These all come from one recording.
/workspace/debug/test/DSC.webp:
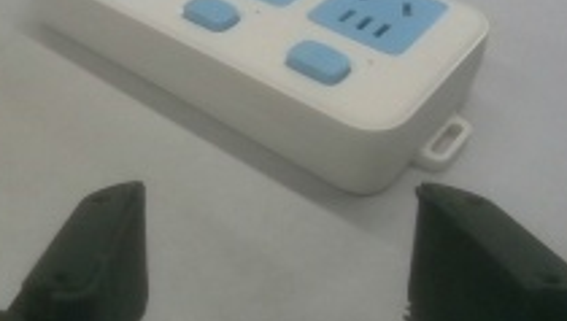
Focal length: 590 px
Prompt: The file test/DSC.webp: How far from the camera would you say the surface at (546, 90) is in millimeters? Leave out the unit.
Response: 216

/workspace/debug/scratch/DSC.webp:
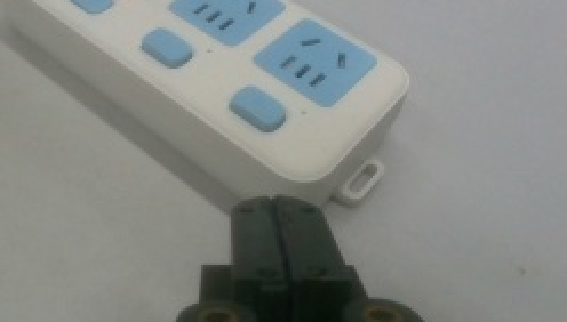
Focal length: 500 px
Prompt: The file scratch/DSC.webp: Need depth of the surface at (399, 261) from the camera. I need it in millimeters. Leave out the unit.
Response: 176

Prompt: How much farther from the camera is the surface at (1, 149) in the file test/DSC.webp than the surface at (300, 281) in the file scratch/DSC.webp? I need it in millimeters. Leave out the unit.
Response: 110

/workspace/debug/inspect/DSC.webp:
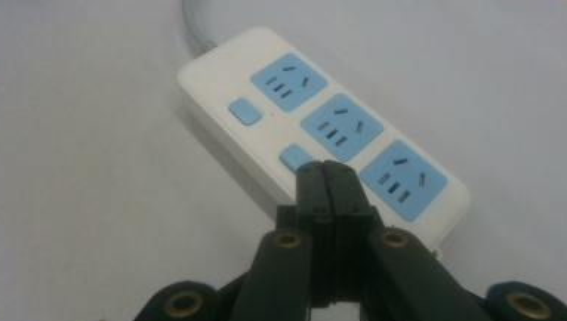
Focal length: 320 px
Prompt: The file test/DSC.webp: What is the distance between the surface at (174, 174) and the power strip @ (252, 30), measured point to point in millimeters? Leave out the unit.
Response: 52

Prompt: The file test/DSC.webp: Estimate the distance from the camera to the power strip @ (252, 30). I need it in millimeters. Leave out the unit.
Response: 187

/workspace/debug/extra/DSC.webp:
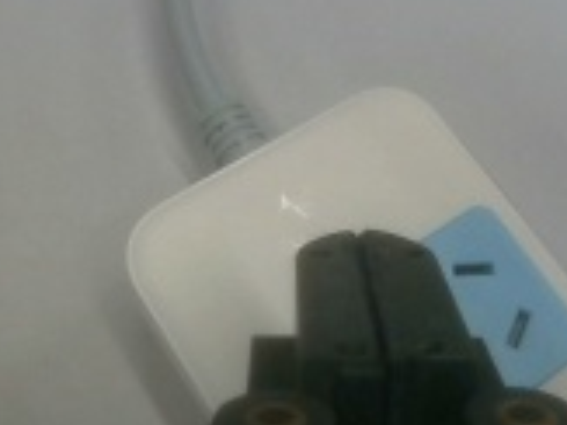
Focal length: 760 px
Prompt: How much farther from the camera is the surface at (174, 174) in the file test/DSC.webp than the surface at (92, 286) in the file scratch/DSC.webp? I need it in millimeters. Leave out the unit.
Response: 33

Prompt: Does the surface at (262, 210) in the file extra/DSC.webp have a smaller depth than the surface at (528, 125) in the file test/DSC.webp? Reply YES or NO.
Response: YES.

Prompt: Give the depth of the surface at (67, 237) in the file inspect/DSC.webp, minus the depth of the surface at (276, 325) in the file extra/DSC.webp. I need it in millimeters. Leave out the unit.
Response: 34

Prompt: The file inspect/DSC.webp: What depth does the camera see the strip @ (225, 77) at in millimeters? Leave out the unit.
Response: 188

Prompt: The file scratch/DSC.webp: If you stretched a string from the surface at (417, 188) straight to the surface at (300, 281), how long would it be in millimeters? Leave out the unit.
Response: 126

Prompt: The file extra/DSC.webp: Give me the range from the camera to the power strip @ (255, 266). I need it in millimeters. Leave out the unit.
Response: 140

